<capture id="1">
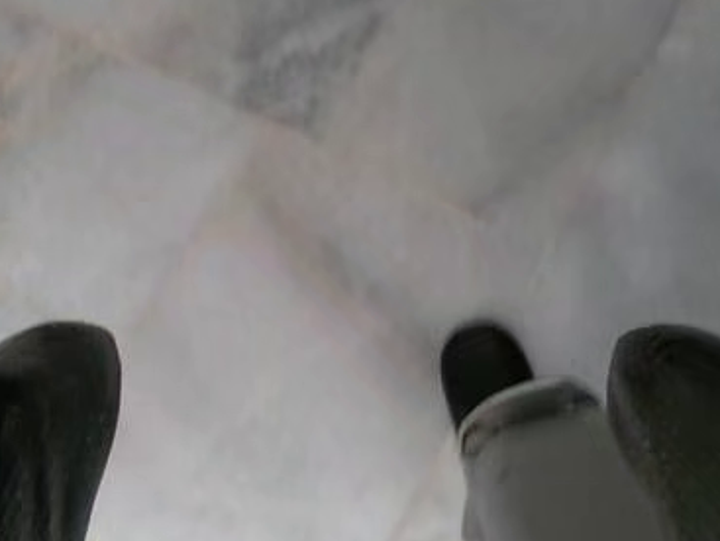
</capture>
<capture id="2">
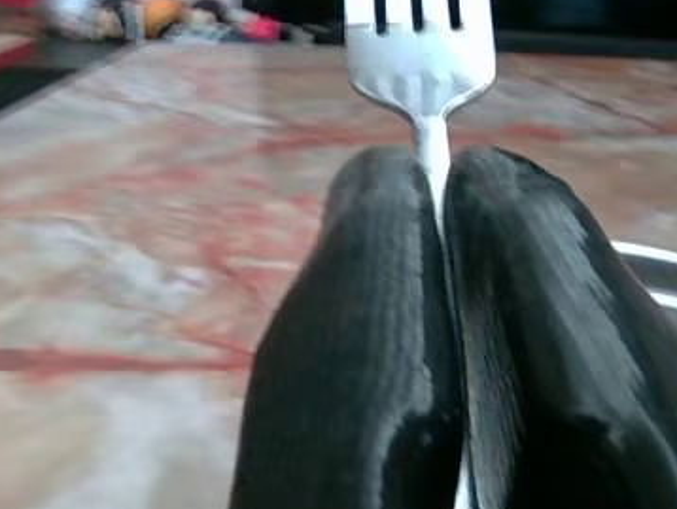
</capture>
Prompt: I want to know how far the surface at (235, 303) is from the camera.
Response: about 37.0 cm

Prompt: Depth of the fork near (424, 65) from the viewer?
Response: about 11.7 cm

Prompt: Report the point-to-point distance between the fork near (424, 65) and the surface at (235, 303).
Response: about 26.6 cm

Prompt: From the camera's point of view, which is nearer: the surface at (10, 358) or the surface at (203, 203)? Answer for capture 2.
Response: the surface at (10, 358)

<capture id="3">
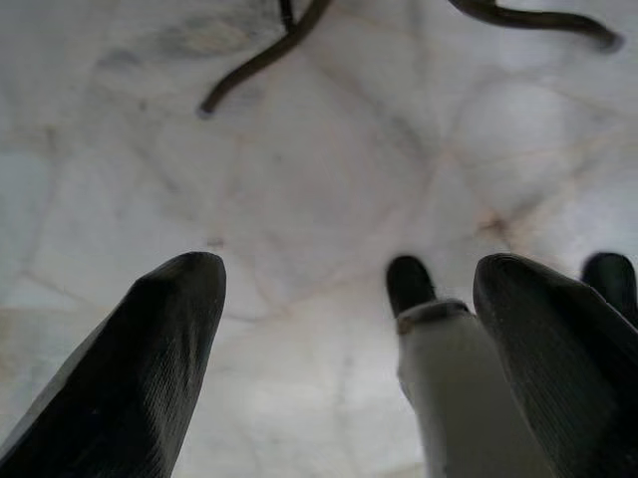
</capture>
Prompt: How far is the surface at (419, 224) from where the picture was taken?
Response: about 62.3 cm

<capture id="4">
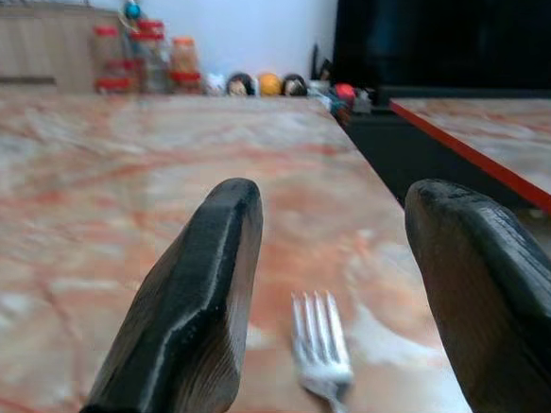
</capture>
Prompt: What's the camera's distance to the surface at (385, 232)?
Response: about 28.6 cm

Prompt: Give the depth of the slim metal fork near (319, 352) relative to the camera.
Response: about 17.9 cm

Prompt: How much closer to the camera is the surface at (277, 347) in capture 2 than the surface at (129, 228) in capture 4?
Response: 22.3 cm

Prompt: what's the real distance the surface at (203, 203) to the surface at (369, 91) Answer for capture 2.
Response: about 39.4 cm

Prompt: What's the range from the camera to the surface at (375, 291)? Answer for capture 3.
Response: about 63.7 cm

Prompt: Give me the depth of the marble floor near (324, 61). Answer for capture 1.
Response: about 66.2 cm

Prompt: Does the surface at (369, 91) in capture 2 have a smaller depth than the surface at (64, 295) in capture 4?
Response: yep

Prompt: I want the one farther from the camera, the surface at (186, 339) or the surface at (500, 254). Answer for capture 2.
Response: the surface at (186, 339)

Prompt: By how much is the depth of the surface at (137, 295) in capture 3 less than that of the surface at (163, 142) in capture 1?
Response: 60.2 cm

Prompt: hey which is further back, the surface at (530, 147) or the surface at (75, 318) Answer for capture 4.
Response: the surface at (530, 147)

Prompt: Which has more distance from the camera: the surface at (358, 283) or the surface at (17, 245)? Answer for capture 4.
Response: the surface at (17, 245)

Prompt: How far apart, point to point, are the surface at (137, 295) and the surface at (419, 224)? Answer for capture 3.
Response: about 58.2 cm

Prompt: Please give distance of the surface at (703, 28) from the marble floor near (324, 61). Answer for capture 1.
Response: about 29.5 cm

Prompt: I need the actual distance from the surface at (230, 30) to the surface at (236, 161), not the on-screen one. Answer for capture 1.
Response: about 11.0 cm

